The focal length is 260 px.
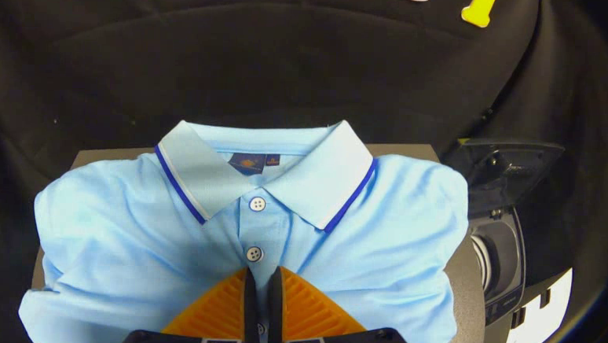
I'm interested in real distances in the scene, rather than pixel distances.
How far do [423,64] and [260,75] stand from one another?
48.4 centimetres

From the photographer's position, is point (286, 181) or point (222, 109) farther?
point (222, 109)

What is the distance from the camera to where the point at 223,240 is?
0.148m

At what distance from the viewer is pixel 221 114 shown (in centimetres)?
68.9

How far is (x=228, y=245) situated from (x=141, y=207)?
70mm

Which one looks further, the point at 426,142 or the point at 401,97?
the point at 426,142

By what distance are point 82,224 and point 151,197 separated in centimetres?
5.9

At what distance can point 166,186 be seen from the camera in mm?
163

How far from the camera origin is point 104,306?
0.323 feet

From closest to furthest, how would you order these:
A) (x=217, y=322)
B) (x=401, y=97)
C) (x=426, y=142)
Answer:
(x=217, y=322) → (x=401, y=97) → (x=426, y=142)

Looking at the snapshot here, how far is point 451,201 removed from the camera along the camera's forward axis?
0.169 metres

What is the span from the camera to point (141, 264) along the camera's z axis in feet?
0.416

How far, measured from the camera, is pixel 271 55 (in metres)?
0.561

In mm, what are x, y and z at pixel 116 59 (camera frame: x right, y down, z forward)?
(-437, -315, 440)

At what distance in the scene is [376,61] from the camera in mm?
626

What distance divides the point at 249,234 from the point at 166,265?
0.190 feet

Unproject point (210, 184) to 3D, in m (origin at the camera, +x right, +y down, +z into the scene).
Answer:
(-0.062, 0.010, 0.165)

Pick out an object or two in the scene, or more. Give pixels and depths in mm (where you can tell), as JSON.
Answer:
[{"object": "light blue polo shirt", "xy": [127, 245], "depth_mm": 131}, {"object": "small grey washing machine", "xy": [504, 269]}]
